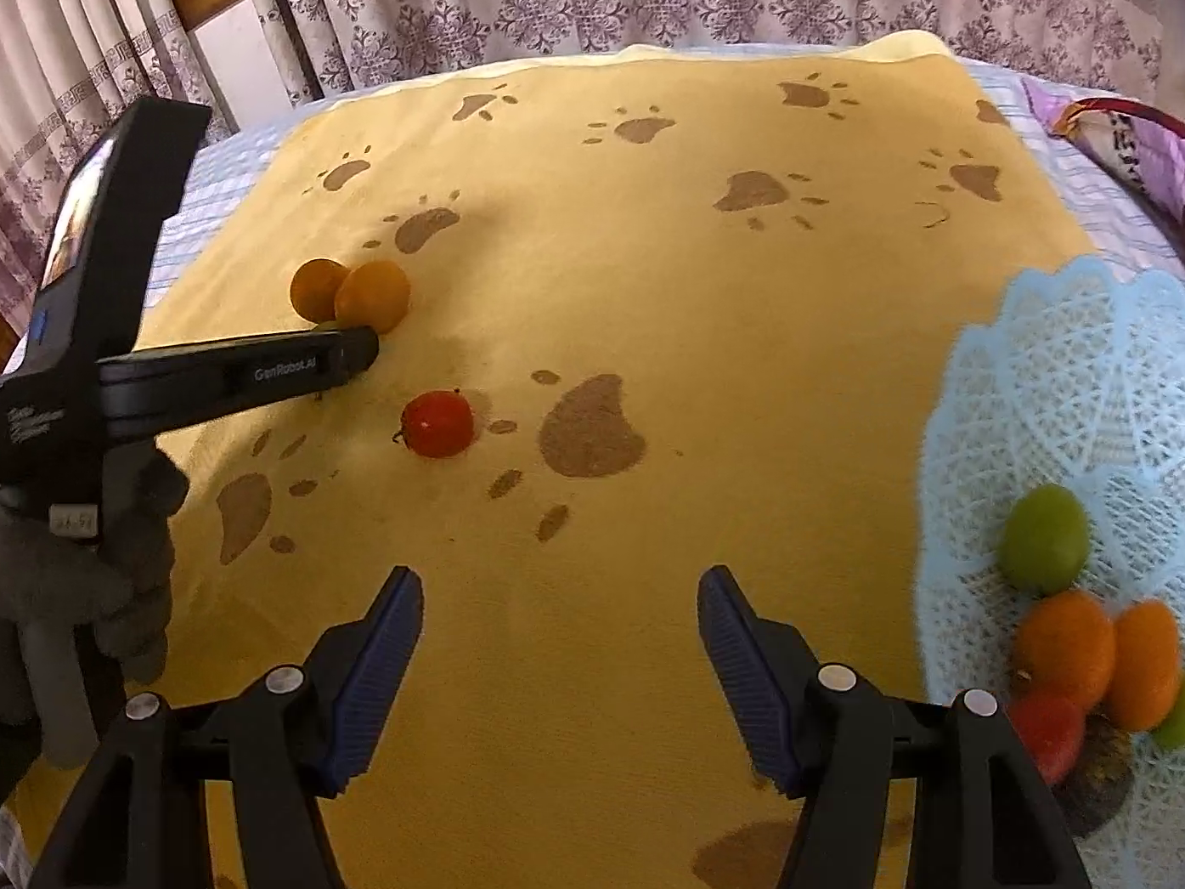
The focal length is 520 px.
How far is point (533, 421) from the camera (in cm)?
19.3
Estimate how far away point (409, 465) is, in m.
0.197
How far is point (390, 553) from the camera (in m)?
0.177
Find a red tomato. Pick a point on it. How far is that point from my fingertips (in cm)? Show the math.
Where the fingertips would meet: pixel (560, 589), depth ≈ 12.9 cm
Red tomato: pixel (439, 424), depth ≈ 18.8 cm
Forward = object depth - fingertip depth = 18.8 - 12.9 = 5.9 cm
Right of the fingertips ≈ -4.4 cm
Down from the fingertips ≈ -4.4 cm
Distance = √(forward² + right² + down²) = √(5.9² + (-4.4)² + (-4.4)²) = 8.6 cm
